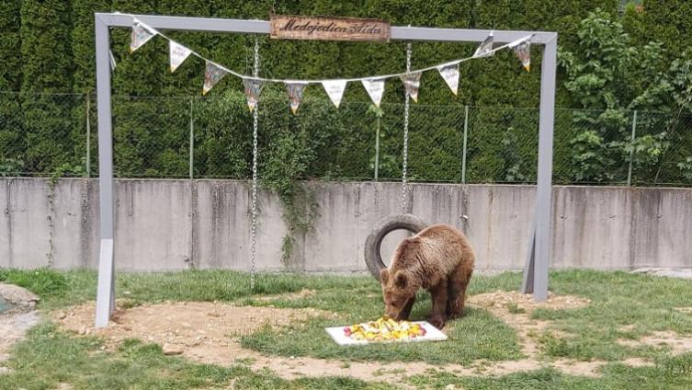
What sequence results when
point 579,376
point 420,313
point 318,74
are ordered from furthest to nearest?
1. point 318,74
2. point 420,313
3. point 579,376

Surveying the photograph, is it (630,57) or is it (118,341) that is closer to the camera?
(118,341)

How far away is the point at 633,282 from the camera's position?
10.8m

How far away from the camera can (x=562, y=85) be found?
13.2m

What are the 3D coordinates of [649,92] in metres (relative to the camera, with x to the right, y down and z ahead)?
(5.79, -1.96, 13.04)

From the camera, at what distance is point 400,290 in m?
7.69

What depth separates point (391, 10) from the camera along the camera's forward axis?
12.9m

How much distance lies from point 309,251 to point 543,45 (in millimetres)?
5045

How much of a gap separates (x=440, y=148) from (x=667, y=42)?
5.03 meters

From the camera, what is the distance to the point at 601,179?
12727mm

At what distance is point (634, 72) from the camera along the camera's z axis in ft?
43.0

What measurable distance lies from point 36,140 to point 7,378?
6.74m

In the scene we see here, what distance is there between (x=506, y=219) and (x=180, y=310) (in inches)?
241

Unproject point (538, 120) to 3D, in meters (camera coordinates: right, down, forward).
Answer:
(3.54, -1.36, 12.59)

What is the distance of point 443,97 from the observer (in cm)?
1281

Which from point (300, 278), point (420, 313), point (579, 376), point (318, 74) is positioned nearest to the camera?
point (579, 376)

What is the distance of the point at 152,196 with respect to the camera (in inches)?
444

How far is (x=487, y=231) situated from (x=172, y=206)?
5423 mm

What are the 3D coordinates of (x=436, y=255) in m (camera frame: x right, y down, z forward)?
(1.05, 0.70, 7.97)

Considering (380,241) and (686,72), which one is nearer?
(380,241)

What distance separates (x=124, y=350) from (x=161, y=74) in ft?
22.3

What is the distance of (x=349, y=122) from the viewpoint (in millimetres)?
12117

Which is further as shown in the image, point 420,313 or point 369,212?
point 369,212
